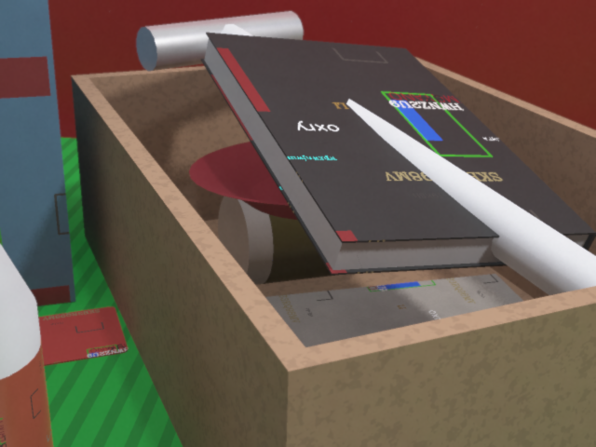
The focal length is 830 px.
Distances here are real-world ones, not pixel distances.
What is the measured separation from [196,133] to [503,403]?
0.370 meters

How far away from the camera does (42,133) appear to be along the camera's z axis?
47.1cm

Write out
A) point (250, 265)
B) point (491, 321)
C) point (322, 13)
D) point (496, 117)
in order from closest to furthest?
point (491, 321) < point (250, 265) < point (496, 117) < point (322, 13)

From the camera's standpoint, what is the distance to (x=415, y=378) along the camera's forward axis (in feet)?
0.872

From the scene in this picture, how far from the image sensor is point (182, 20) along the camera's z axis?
2.726ft

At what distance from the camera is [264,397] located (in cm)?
26.8

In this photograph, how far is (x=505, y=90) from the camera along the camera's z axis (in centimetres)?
82.7

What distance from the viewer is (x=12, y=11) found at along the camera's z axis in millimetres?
441

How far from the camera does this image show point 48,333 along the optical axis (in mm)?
483

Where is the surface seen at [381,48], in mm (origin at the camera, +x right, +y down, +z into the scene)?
(53, -111, 527)

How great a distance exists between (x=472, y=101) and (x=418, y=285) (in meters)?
0.138

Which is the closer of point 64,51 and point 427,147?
point 427,147

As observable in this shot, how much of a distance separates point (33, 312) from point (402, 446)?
0.138 metres

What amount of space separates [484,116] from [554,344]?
294mm

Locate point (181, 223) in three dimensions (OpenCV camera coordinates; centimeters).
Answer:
(-4.8, 0.0, 34.0)

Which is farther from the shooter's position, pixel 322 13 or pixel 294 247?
pixel 322 13

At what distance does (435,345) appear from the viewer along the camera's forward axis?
26.4cm

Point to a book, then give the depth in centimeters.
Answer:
[359,169], 38.8 centimeters
